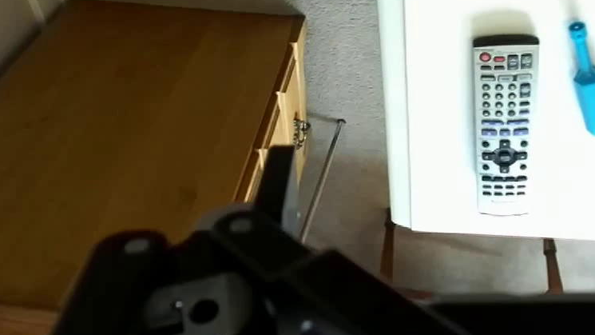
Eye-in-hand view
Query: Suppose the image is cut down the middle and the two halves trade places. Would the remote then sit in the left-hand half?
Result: Yes.
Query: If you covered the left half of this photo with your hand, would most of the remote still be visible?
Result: Yes.
